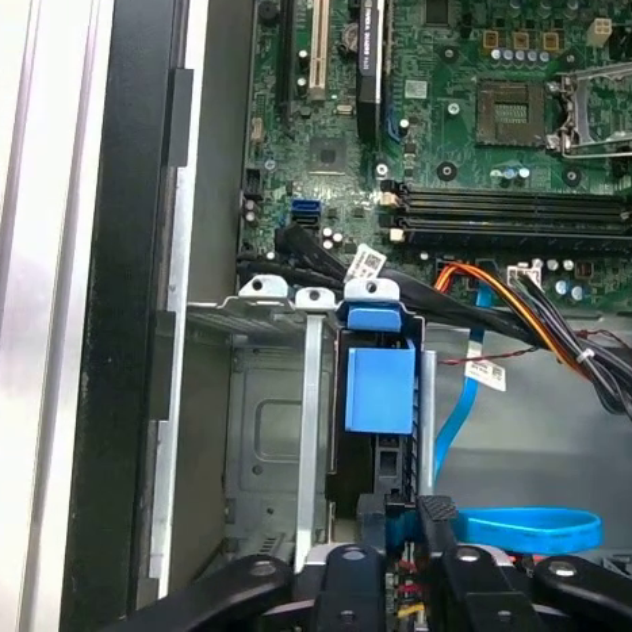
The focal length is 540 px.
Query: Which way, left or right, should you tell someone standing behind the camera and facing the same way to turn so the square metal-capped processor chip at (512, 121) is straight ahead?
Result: right
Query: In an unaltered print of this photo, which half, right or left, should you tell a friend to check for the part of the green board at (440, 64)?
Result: right
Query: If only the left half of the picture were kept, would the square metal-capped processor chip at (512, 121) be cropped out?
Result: yes
